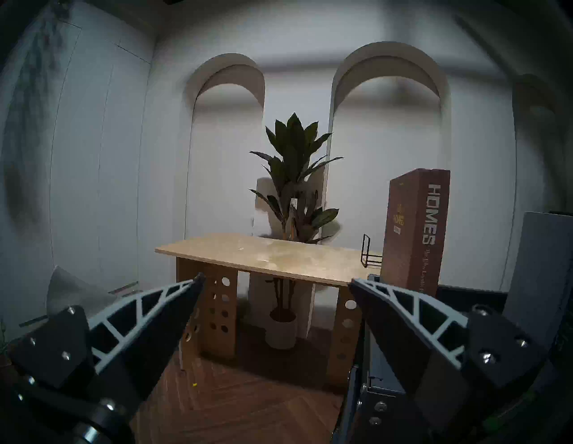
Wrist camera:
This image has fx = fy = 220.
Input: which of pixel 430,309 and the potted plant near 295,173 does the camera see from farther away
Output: My answer is the potted plant near 295,173.
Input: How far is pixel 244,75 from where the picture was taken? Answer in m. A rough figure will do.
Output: Its depth is about 1.8 meters.
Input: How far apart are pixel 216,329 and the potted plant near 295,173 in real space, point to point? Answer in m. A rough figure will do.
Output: About 1.1 meters apart.
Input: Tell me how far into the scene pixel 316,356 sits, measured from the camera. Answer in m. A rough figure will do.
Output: Maybe 1.4 meters.
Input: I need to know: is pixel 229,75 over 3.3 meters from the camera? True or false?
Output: false
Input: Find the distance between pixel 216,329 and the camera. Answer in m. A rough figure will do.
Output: Looks like 1.3 meters.
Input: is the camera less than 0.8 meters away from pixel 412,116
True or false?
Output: false
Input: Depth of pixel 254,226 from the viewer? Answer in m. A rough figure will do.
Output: Its depth is about 1.7 meters.
